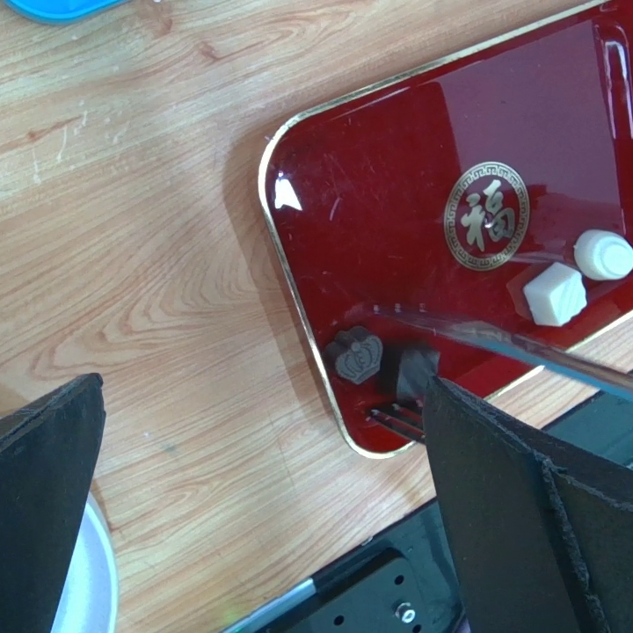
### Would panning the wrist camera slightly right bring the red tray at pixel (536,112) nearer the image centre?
Yes

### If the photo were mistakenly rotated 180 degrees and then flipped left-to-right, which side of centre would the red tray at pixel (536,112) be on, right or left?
Right

